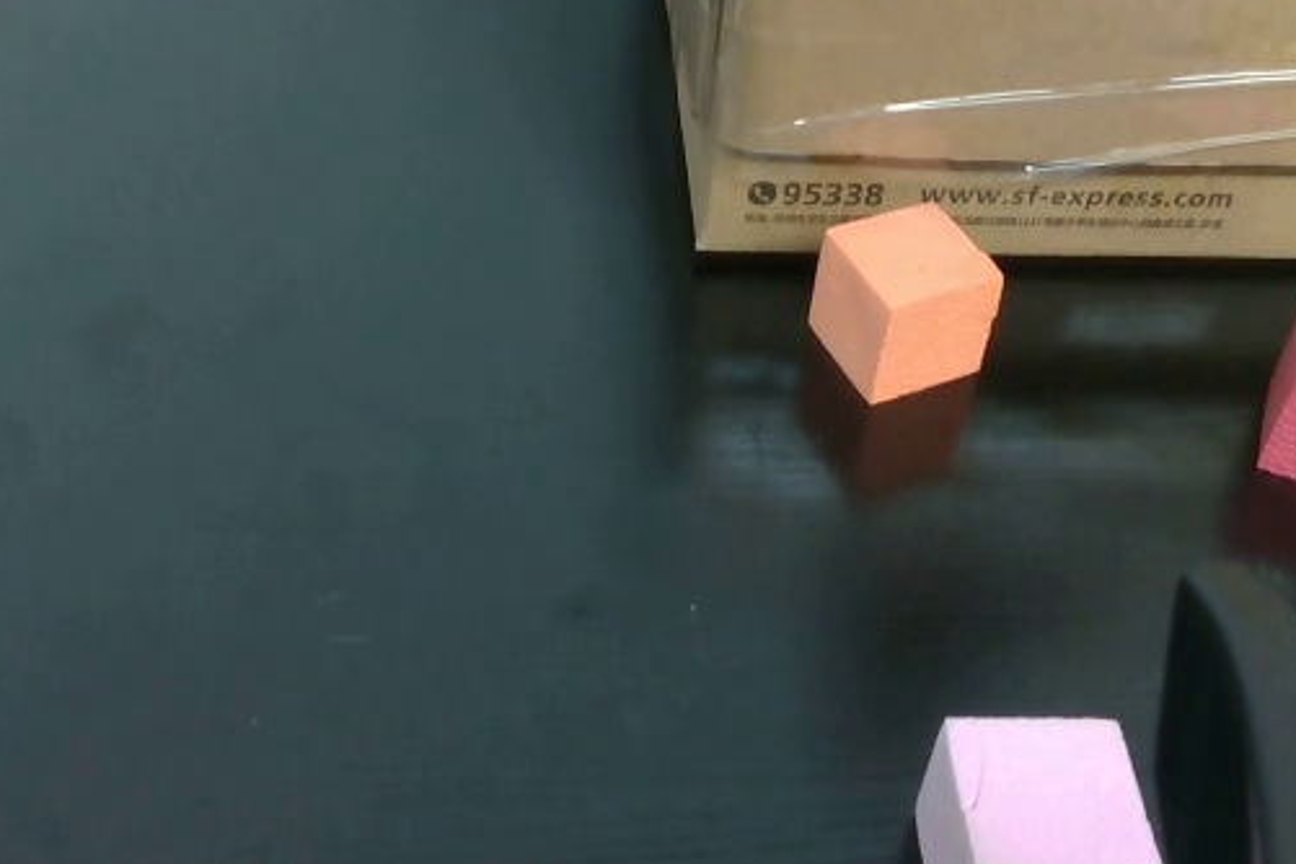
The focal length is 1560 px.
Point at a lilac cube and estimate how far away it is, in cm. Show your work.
Position in the image: (1041, 805)
Edges: (917, 798), (1142, 798)
Apparent size = 1142 - 917 = 225 px
Real size ≈ 4.5 cm
Depth = focal length × real size / apparent size = 1560 × 4.5 / 225 = 31.2 cm
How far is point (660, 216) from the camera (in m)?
0.49
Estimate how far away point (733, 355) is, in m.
0.44
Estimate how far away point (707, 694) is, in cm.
35.3
